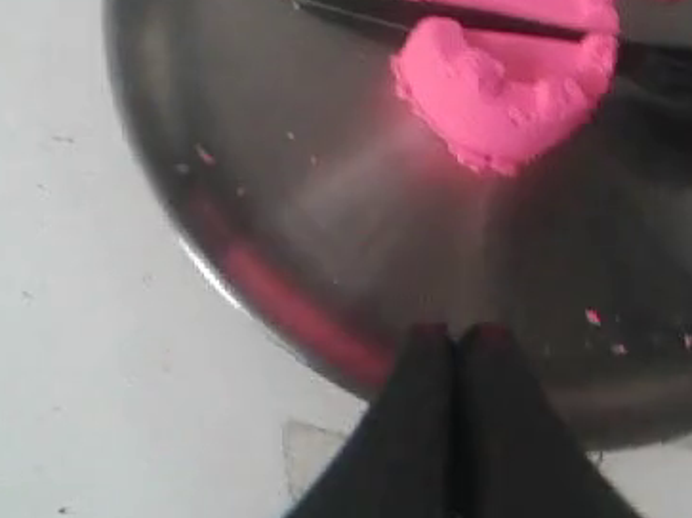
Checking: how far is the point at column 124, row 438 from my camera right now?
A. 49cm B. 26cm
B
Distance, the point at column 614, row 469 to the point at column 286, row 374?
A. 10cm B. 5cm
A
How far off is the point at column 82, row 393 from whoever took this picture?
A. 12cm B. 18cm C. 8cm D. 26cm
D
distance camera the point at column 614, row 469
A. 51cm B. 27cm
B
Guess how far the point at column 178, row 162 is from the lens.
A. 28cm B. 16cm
A
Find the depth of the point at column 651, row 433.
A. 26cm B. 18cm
A
